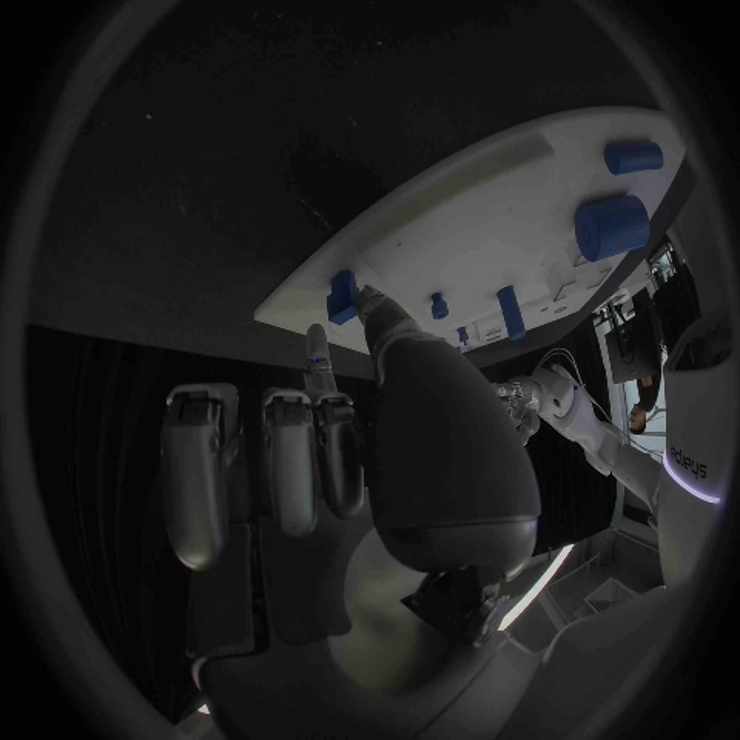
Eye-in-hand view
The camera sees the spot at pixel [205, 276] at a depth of 11.7 cm.
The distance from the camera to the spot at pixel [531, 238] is 10.3 cm.
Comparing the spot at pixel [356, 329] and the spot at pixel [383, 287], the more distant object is the spot at pixel [356, 329].
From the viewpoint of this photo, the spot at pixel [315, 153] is 7.3 cm away.
